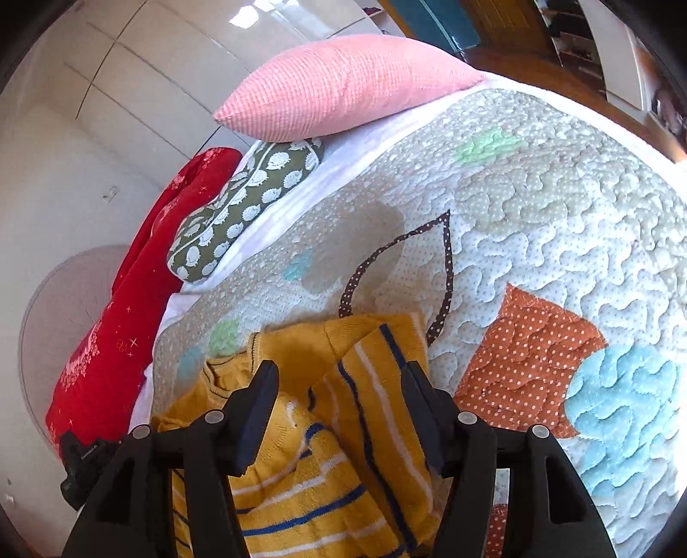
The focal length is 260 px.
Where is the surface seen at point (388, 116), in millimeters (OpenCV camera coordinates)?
(90, -322, 390)

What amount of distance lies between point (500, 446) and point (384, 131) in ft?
1.453

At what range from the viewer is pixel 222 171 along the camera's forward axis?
94.0cm

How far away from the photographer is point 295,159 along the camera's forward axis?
0.426m

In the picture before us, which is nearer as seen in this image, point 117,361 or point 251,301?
point 251,301

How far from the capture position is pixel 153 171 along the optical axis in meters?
1.654

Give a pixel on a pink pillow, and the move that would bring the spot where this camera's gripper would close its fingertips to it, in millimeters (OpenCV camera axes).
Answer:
(344,86), offset (6, -299, 125)

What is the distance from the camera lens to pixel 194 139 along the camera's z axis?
1.536m

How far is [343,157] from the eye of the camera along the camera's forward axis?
0.406 m

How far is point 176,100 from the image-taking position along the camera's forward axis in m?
1.229

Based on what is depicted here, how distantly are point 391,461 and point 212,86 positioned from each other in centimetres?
209.0

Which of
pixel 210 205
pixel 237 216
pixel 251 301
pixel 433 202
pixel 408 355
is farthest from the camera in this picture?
pixel 210 205

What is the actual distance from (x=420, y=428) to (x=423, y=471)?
58 mm

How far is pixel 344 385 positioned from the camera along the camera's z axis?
175 mm

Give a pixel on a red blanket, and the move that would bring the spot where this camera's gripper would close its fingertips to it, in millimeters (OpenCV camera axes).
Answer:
(142,292), offset (-532, -46, 442)

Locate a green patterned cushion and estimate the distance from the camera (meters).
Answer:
[241, 210], 0.461 meters

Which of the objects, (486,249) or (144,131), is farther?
(144,131)

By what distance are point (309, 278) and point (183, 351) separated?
0.324 meters

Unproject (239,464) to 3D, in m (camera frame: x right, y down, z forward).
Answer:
(-0.029, 0.049, 0.062)

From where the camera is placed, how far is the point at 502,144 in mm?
193

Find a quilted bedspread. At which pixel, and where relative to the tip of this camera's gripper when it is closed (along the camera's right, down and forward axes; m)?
[537,241], offset (0.137, -0.075, 0.014)
